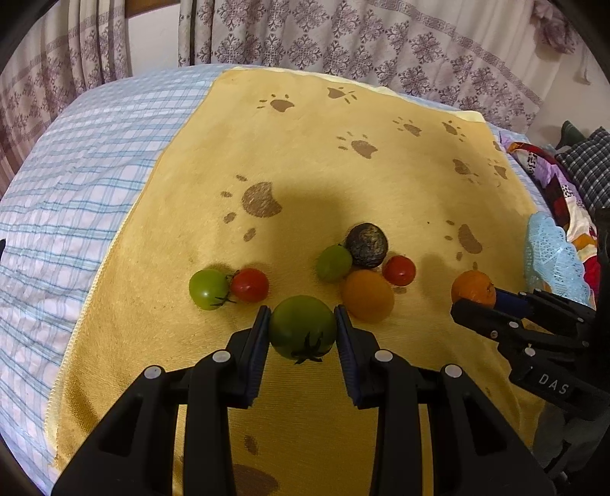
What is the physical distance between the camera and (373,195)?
0.248 meters

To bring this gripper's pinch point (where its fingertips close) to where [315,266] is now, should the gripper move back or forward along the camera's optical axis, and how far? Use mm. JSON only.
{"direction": "forward", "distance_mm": 63}

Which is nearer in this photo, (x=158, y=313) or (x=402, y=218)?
(x=158, y=313)

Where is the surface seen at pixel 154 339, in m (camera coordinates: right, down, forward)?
(-0.106, 0.063, 0.136)

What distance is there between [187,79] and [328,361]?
1.833ft

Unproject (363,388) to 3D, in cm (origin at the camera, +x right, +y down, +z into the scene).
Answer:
(2.0, 4.5, 6.7)

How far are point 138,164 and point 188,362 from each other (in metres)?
0.241

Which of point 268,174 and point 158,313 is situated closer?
point 158,313

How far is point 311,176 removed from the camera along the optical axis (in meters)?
0.245

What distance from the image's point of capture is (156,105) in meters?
0.308

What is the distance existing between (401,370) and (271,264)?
0.136 meters

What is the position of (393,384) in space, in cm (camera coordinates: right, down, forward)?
(2.9, 4.2, 6.3)

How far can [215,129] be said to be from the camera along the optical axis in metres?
0.271

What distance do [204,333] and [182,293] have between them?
0.037 metres

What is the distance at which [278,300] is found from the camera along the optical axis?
17.5 centimetres

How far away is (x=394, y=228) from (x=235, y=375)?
209 millimetres

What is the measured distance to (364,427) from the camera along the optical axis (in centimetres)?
12.7

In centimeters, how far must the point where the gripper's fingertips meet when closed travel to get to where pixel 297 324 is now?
2.7

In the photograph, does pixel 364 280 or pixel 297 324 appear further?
pixel 364 280

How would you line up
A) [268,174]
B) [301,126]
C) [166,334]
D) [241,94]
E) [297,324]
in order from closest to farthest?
[297,324] < [166,334] < [268,174] < [301,126] < [241,94]

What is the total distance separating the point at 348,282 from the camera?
174 millimetres

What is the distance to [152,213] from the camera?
0.190 meters

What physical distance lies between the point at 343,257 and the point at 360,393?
0.412 feet

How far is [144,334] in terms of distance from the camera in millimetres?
136

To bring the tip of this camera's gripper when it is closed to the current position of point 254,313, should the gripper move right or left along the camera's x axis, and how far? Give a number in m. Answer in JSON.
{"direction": "left", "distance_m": 0.035}

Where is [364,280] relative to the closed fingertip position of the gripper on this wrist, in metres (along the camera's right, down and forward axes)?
(0.046, -0.014, 0.040)

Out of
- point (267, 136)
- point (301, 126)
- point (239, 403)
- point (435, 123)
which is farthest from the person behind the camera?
point (435, 123)
